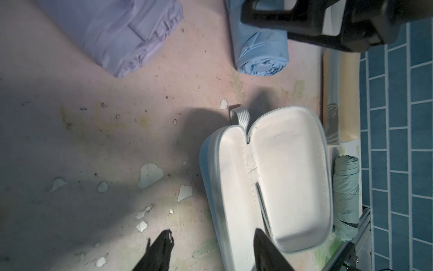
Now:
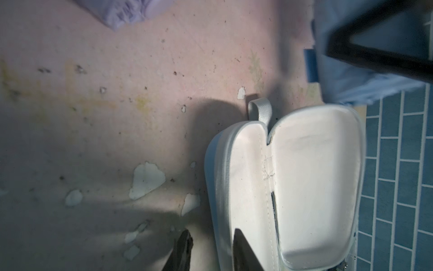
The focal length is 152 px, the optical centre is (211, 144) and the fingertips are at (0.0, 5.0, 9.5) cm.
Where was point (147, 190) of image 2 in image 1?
[150, 182]
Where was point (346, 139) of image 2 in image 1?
[313, 134]
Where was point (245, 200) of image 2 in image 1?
[234, 191]
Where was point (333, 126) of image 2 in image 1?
[299, 123]
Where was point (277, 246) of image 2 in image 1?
[266, 230]
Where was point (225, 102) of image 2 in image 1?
[209, 112]
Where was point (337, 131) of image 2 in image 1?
[304, 128]
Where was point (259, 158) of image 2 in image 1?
[242, 155]
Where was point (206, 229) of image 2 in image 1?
[199, 213]
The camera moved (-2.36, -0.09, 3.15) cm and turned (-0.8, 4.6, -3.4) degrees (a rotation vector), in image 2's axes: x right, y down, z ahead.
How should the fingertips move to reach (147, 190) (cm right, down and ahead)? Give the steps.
In image 1: (150, 182)
Lens distortion: small
Corrected for the turn = (150, 182) rotated by (0.8, -4.6, 3.4) degrees = (133, 177)
Parallax in x = 133 - 147 = -14 px
Pixels from centre = 133 - 211 = -78 px
Depth = (focal length × move right - pixels from centre × move ahead) / parallax = (152 × (-2.36) - (-78) × 3.15) / (-14) = (-358.72 - (-245.7)) / (-14) = -113.02 / (-14) = 8.1 cm
Right of the camera = (x - centre x) × depth / focal length = (147 - 211) × 8.1 / 152 = -3.4 cm
Down from the camera = (y - centre y) × depth / focal length = (190 - 144) × 8.1 / 152 = 2.5 cm
Offset = (right, down, depth) - fingertips = (-3.4, 2.5, 8.1) - (0.0, 5.0, 9.5) = (-3.4, -2.5, -1.4) cm
Between the fingers? no
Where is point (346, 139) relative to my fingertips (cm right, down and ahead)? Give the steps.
In image 1: (313, 134)
Lens distortion: small
Corrected for the turn = (313, 134) rotated by (0.8, -4.6, 3.4) degrees = (297, 138)
Parallax in x = 297 - 346 = -49 px
Pixels from centre = 297 - 211 = 86 px
Depth = (focal length × move right - pixels from centre × move ahead) / parallax = (152 × (-2.36) - 86 × 3.15) / (-49) = (-358.72 - 270.9) / (-49) = -629.62 / (-49) = 12.8 cm
Right of the camera = (x - centre x) × depth / focal length = (346 - 211) × 12.8 / 152 = 11.4 cm
Down from the camera = (y - centre y) × depth / focal length = (139 - 144) × 12.8 / 152 = -0.4 cm
Offset = (right, down, depth) - fingertips = (11.4, -0.4, 12.8) - (0.0, 5.0, 9.5) = (11.4, -5.4, 3.3) cm
Between the fingers? no
